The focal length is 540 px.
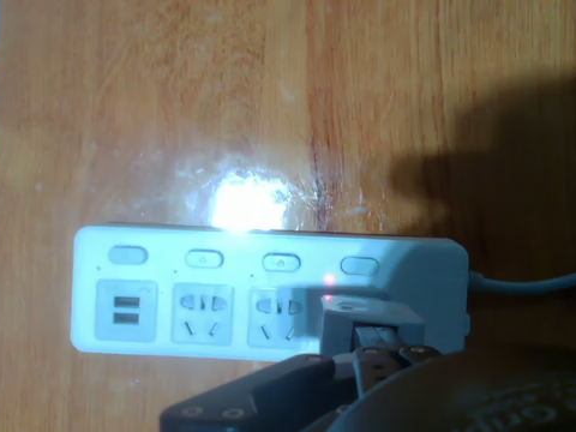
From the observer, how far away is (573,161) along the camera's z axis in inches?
12.46

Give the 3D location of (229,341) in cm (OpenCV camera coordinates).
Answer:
(-3.2, 6.8, 29.5)

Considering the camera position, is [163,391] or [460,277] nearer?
[460,277]

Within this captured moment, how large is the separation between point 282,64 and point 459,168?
0.121 m

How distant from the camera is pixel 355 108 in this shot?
1.055 ft

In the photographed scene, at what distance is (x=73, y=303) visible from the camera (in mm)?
299

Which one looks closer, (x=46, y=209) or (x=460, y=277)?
(x=460, y=277)

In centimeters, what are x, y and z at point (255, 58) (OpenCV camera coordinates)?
(-2.0, -9.4, 32.4)

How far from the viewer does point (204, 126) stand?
326 millimetres

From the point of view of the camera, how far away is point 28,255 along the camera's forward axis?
1.090 feet

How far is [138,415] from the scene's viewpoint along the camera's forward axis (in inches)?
13.01

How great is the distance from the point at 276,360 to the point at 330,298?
0.062m

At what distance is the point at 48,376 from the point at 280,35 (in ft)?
0.821

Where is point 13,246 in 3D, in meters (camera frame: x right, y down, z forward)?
(-0.168, 0.019, 0.333)

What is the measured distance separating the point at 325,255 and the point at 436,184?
8.3 cm

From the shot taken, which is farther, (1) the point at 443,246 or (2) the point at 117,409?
(2) the point at 117,409

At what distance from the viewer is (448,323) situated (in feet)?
0.948

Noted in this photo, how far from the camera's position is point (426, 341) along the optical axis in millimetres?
289

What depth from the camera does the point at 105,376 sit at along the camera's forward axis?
1.086ft

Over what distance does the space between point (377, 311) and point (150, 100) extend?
0.638 ft
